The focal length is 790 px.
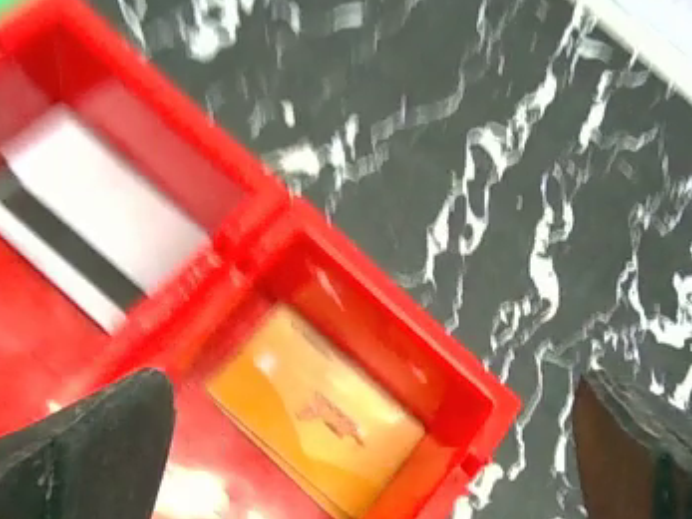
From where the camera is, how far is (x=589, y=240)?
41.9cm

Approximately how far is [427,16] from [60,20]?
0.207 metres

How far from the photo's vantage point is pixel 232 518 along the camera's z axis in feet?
1.070

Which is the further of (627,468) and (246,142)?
(246,142)

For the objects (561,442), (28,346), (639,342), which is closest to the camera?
(28,346)

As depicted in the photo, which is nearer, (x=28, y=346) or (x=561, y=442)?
(x=28, y=346)

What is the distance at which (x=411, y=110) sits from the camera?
16.32 inches

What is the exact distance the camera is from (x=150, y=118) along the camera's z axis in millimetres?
309

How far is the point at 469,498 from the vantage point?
35.8cm

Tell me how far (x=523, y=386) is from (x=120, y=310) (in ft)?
0.630

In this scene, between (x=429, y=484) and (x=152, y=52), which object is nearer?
(x=429, y=484)

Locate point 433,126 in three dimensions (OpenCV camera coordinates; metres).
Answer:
(0.047, -0.070, 0.415)

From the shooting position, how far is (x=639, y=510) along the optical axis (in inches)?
4.63

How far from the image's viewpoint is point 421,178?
0.403 m

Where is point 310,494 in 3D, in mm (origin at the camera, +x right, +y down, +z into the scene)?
(-15, 101, 335)

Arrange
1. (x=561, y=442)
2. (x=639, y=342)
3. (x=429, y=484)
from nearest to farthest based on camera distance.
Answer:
(x=429, y=484)
(x=561, y=442)
(x=639, y=342)

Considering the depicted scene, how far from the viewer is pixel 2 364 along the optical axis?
0.322m

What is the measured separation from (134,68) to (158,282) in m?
0.090

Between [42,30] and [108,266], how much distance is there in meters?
0.094

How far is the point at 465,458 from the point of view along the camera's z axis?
0.924 ft

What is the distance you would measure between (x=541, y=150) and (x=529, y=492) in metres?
0.184

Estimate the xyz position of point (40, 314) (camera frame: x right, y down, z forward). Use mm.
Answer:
(-124, 23, 332)

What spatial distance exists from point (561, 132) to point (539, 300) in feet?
0.334
